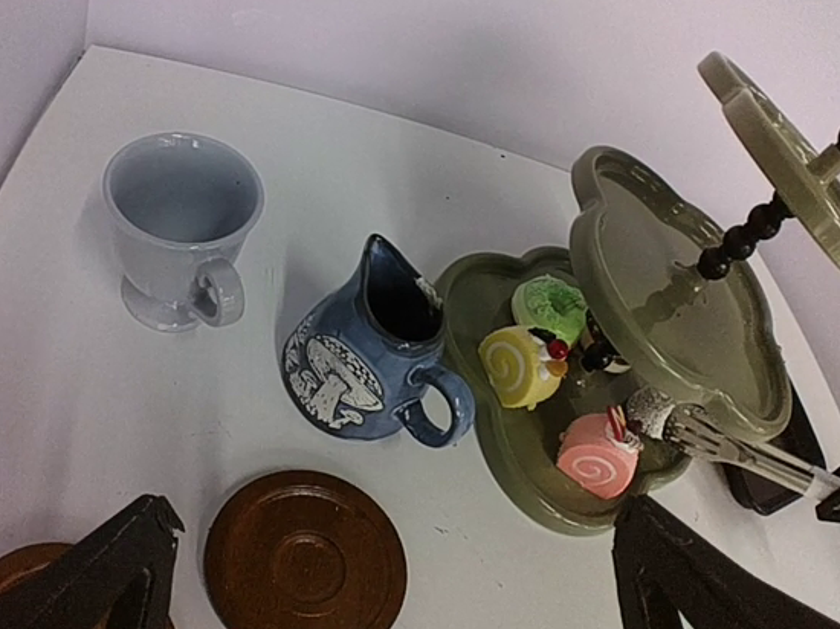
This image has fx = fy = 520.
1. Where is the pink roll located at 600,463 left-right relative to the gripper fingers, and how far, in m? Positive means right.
0.140
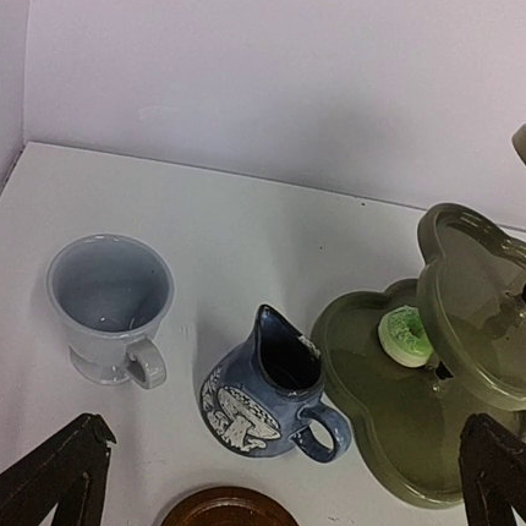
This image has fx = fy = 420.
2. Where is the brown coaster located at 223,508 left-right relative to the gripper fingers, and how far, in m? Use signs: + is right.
-0.045
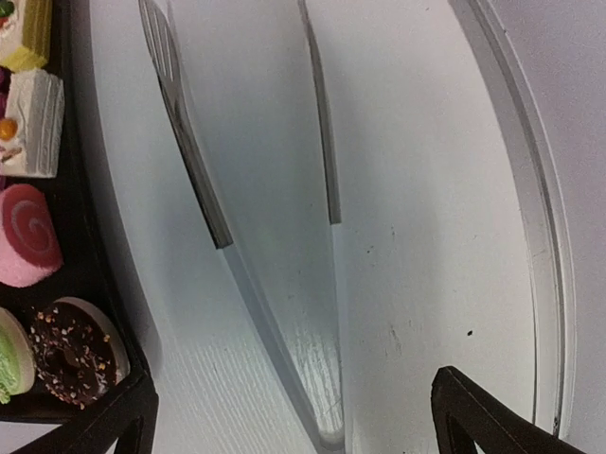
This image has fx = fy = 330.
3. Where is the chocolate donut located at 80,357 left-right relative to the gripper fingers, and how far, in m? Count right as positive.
-0.116
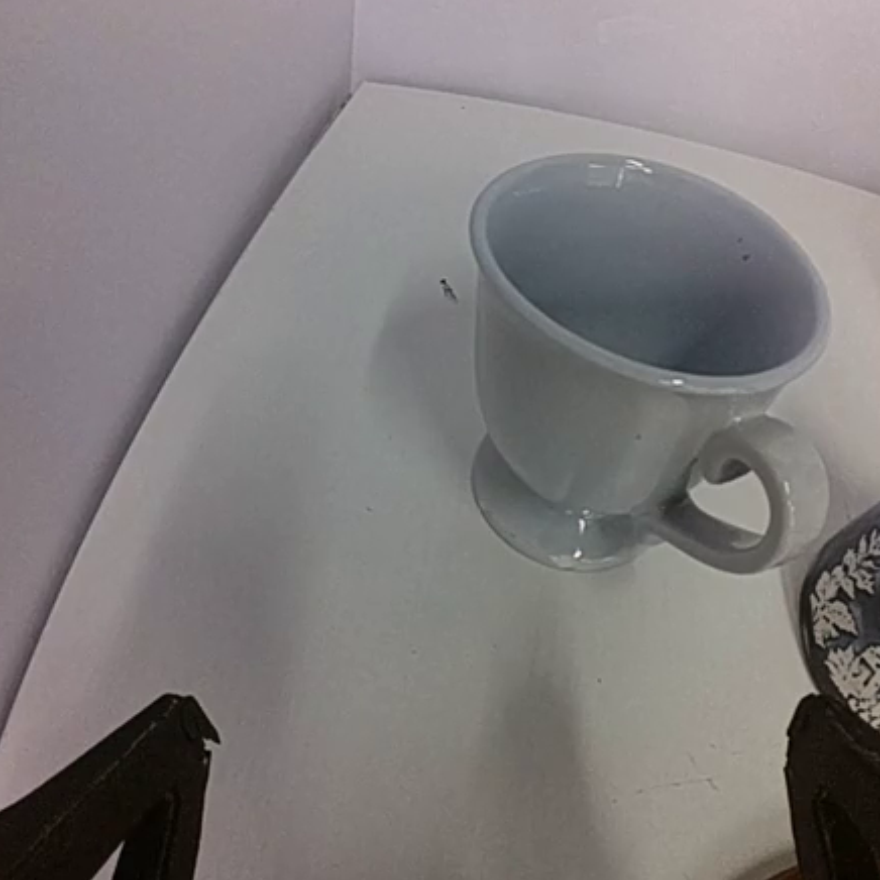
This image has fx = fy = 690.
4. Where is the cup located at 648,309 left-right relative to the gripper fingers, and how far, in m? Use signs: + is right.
0.043
